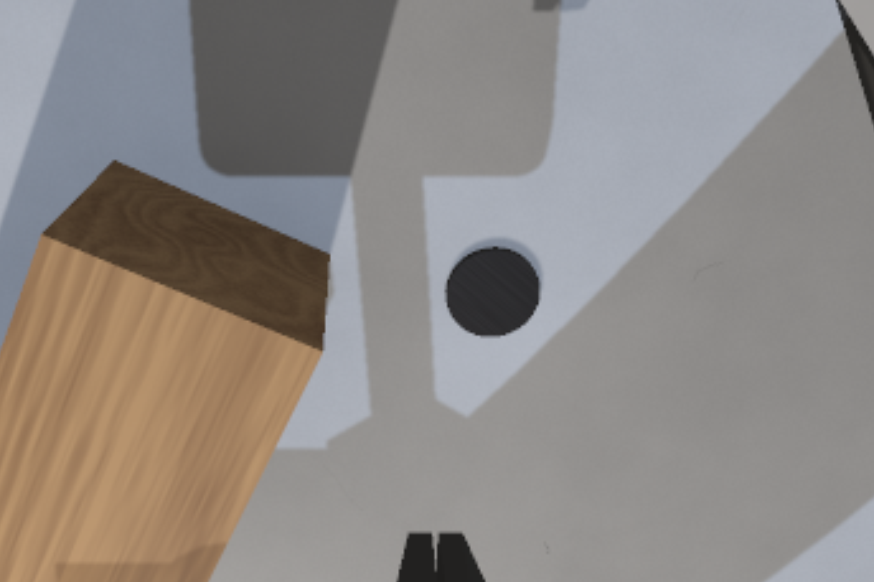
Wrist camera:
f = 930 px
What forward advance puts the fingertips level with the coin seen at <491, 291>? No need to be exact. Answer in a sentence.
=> It's 0.07 m.
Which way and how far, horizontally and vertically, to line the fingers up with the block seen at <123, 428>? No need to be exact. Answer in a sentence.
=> Move 0.05 m to the left and 0.01 m up.
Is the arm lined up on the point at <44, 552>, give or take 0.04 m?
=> Nope.
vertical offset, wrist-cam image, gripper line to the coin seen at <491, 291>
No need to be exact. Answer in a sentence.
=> Offset is 0.02 m up.
